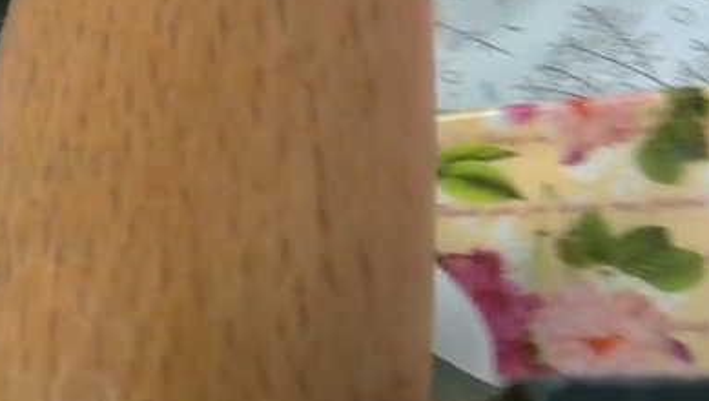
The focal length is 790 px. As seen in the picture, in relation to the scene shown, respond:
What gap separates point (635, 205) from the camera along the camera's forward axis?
0.809ft

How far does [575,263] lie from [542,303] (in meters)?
0.015

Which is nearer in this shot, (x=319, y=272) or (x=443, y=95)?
(x=319, y=272)

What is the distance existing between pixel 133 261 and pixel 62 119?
11 millimetres

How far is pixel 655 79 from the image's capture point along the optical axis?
0.874 ft

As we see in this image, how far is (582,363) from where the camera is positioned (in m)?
0.231

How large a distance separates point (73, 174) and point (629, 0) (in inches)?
10.44

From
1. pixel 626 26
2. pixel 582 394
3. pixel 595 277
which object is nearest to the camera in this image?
pixel 582 394

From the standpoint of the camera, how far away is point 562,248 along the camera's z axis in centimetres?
24.6

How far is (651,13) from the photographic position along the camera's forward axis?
0.277 meters

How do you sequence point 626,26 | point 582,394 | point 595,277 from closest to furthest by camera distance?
1. point 582,394
2. point 595,277
3. point 626,26

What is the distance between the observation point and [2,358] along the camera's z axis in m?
0.045

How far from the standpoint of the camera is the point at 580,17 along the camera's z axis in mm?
282

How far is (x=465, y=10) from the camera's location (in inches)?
11.60

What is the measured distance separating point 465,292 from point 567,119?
61mm

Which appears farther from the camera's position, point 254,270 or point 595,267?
point 595,267

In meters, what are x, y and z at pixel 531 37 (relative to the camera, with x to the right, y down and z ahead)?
(0.059, -0.056, 0.283)

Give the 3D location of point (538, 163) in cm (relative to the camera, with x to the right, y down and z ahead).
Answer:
(5.5, -1.2, 25.7)

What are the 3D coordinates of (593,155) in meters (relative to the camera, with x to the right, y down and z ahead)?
(0.070, -0.014, 0.255)

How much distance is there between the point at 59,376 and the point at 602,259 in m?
0.215

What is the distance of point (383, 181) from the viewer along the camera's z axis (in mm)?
54

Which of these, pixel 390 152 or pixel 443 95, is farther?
pixel 443 95

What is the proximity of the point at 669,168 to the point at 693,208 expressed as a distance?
0.013 m
